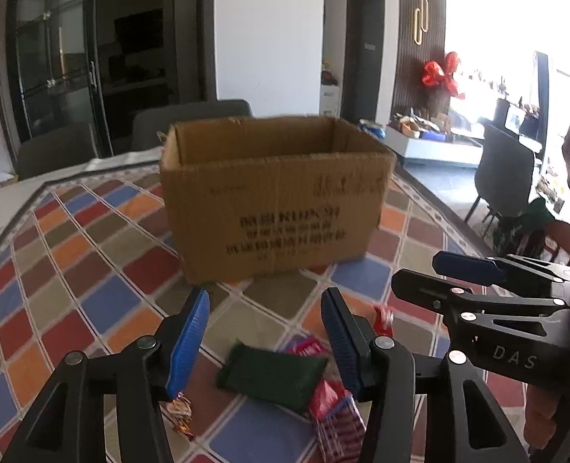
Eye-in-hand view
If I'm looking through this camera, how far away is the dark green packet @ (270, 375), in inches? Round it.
Close to 8 in.

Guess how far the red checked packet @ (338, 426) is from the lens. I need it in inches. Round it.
It's 7 in away.

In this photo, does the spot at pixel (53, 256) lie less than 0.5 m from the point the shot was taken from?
Yes

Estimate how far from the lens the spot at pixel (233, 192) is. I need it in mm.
Its depth is about 221 mm.

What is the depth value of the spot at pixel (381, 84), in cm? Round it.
Around 234 cm.

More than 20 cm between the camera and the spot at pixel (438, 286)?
No

